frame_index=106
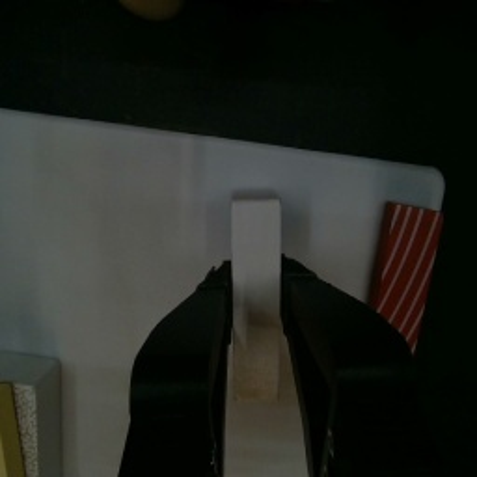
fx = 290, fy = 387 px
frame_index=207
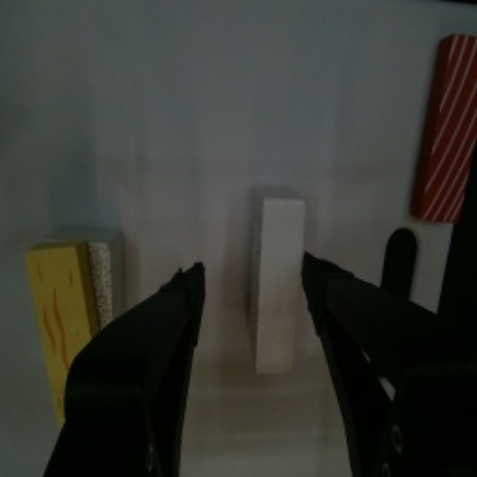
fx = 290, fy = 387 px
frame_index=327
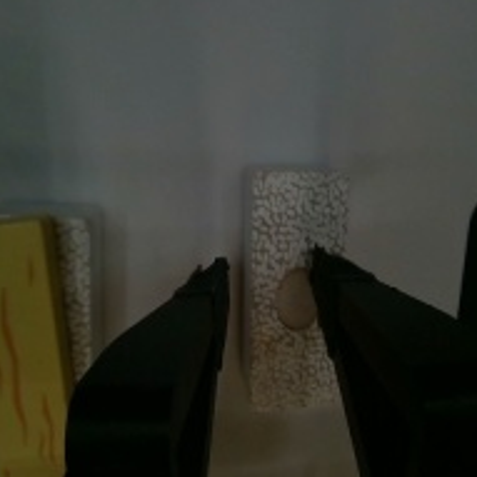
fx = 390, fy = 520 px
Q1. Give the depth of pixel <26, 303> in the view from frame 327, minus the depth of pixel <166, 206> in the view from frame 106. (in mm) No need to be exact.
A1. -28 millimetres

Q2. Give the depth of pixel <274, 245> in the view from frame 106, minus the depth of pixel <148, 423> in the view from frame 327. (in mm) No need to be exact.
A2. 50 millimetres

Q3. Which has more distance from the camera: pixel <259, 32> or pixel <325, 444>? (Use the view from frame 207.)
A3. pixel <325, 444>

